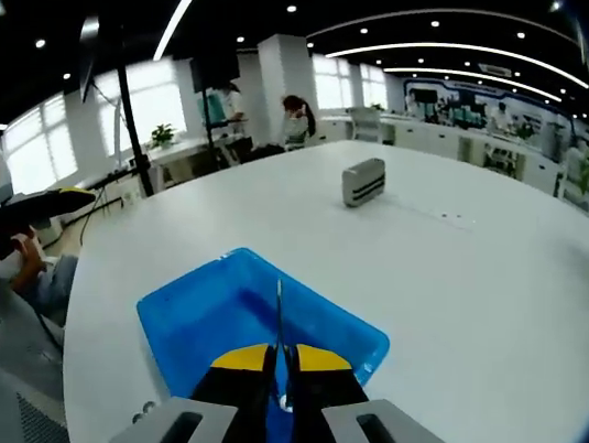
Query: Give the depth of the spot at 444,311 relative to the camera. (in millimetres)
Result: Roughly 185mm.
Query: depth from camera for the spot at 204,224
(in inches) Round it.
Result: It's about 16in away.
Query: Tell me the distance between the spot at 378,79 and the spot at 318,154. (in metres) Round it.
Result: My estimate is 6.42m.
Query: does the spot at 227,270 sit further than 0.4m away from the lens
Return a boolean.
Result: False
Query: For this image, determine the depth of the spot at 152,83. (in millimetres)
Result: Maybe 2972mm.
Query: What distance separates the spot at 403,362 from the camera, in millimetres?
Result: It's 149mm away.
